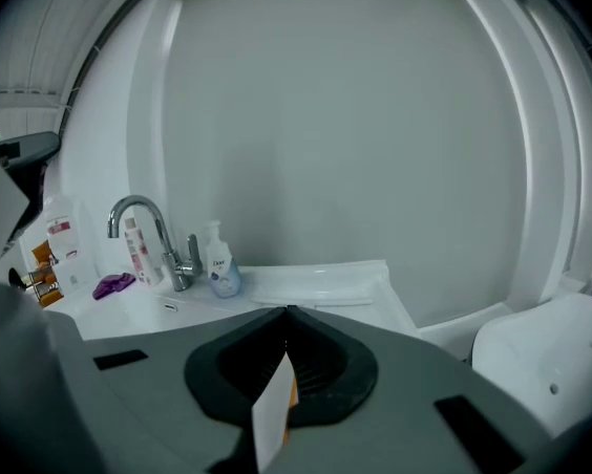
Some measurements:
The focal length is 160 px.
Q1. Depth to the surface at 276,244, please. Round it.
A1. ~48 centimetres.

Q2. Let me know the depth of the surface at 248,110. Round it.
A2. ~38 centimetres.

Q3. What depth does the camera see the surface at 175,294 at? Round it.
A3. ~34 centimetres.

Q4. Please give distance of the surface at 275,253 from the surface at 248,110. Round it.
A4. ~45 centimetres.

